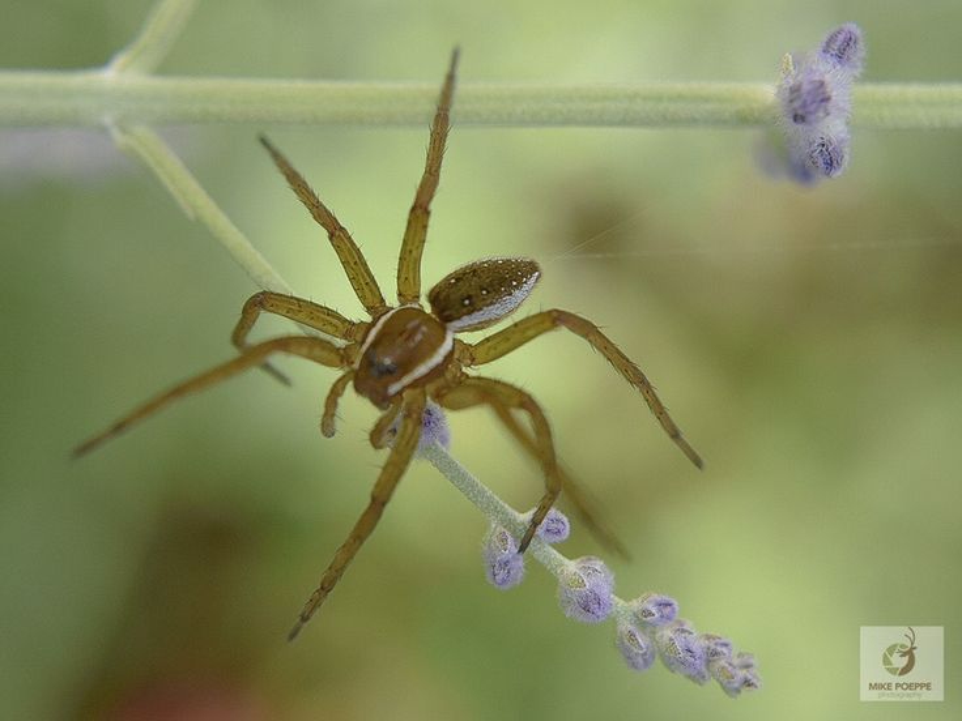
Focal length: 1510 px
**How wide should I open the fingers to get around the brown spider near 414,348? A rough figure will do.**
4 centimeters

**Please report the distance between the lens and the brown spider near 414,348. A rough figure will do.**
10 centimeters

**How far off is the fuzzy flower spike near 591,587 from whoever took this picture? A rough figure will do.**
8 centimeters

